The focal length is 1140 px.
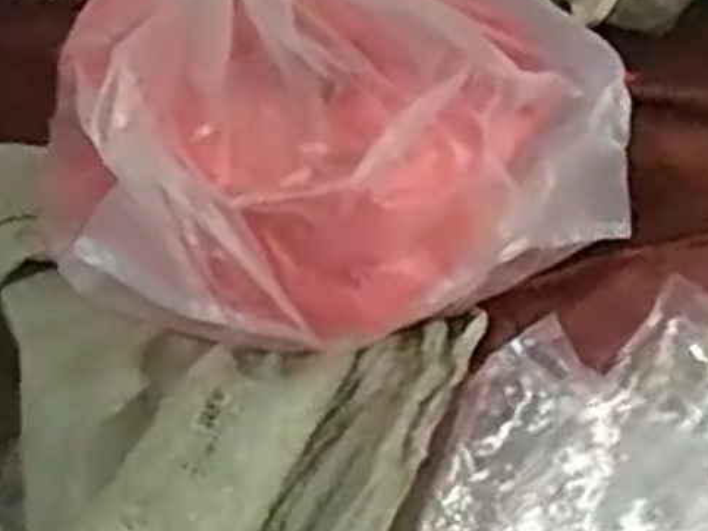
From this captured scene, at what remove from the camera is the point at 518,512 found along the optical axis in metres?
0.552

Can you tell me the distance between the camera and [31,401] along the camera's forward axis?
2.070ft

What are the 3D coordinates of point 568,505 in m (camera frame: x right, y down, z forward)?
(0.095, 0.110, 0.552)

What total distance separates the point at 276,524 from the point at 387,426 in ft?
0.259

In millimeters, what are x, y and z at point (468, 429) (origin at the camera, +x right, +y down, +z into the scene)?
(55, 83, 602)

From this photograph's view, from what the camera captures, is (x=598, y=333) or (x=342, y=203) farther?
(x=598, y=333)

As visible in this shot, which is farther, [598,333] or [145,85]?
[598,333]

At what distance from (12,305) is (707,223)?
0.426 m

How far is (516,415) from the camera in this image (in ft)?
2.021

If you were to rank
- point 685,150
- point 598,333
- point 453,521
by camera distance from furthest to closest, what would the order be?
point 685,150, point 598,333, point 453,521

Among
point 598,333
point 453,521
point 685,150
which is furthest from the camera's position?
point 685,150

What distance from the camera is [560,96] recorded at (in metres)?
0.610

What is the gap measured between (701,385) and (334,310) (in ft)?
0.601

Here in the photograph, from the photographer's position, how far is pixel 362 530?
0.555m

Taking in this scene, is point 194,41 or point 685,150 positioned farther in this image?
point 685,150

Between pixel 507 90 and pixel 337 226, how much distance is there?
0.362 ft

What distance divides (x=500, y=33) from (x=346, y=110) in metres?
0.104

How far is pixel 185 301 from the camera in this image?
2.000 feet

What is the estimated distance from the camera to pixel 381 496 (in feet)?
1.858

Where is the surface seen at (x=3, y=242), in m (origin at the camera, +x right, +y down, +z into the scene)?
(-0.219, -0.014, 0.690)

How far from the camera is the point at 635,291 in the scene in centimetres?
71.0

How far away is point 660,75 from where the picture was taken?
0.845m

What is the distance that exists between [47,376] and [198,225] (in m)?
0.131
